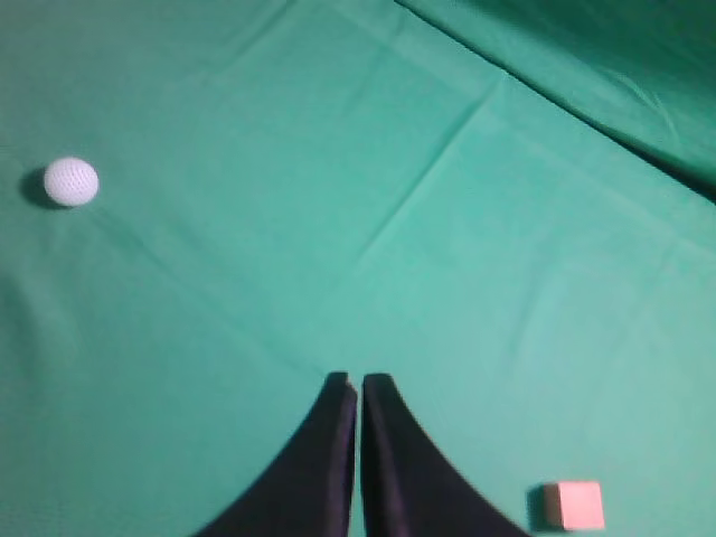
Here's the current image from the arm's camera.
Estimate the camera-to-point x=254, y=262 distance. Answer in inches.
Roughly 18.7 inches
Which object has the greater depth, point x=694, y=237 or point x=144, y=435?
Point x=694, y=237
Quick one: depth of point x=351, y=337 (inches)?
Roughly 18.2 inches
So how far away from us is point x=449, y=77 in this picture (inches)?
Roughly 22.1 inches
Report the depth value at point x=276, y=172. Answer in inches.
Roughly 20.1 inches
